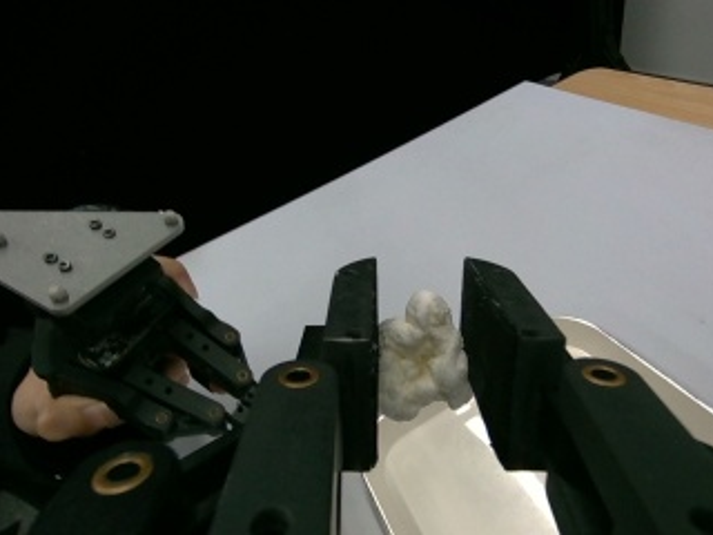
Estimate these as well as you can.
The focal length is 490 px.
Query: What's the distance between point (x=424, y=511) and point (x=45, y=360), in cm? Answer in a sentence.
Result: The distance of point (x=424, y=511) from point (x=45, y=360) is about 18.6 cm.
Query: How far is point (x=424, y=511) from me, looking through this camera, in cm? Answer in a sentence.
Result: Point (x=424, y=511) sits 23.6 cm from the camera.
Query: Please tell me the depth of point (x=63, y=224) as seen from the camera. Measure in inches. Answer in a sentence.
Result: From the lens, point (x=63, y=224) is about 7.6 in away.
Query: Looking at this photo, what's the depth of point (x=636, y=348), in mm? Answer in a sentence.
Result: Point (x=636, y=348) appears at a camera distance of 262 mm.
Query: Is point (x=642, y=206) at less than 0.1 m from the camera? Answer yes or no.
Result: No.
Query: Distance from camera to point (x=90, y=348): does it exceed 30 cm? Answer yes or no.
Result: No.
